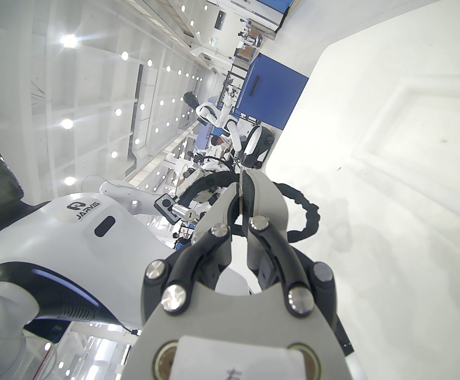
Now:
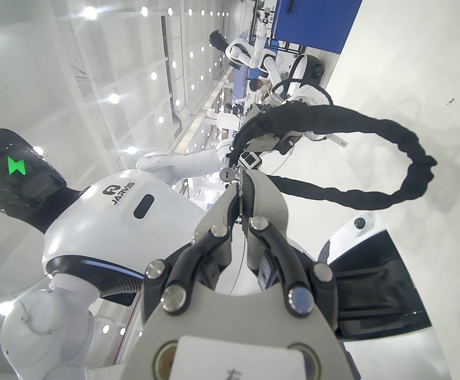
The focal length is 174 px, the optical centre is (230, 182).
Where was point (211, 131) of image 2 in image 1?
[167, 175]
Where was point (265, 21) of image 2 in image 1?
[232, 95]
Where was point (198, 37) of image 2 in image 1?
[172, 90]
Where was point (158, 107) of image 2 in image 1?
[114, 142]
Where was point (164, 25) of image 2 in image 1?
[140, 72]
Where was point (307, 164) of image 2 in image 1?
hidden
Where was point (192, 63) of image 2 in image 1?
[160, 110]
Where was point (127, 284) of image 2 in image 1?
[70, 306]
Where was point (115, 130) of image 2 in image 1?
[60, 155]
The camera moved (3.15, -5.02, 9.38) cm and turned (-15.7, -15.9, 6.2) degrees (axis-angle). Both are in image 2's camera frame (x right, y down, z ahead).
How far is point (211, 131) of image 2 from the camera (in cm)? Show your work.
In image 1: (167, 175)
Lens distortion: small
With the camera's turn undone = (167, 175) rotated by (15.7, 15.9, -6.2) degrees = (213, 132)
Shift in x = 213 - 211 = 2 px, too small to triangulate
Estimated depth ≈ 639.5 cm
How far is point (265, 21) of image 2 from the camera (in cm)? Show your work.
In image 1: (232, 95)
Lens distortion: too large to triangulate
Estimated depth ≈ 217.1 cm
